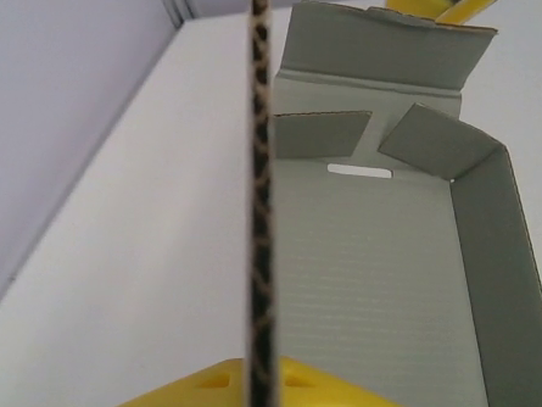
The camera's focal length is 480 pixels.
In this image, the depth of the spot at x=177, y=121 is roughly 60 cm.
Compared with the spot at x=240, y=216, the spot at x=223, y=121 is farther from the lens by 11 cm.
The distance separating the spot at x=177, y=121 and the spot at x=109, y=330 is roughly 29 cm.
Along the camera's viewing axis, the spot at x=109, y=330 is 42 cm out.
The distance between the lens and the spot at x=156, y=293 is 43 cm.
Measured from the camera, the spot at x=32, y=208 is 56 cm away.
The spot at x=14, y=368 appears at a camera distance of 42 cm.
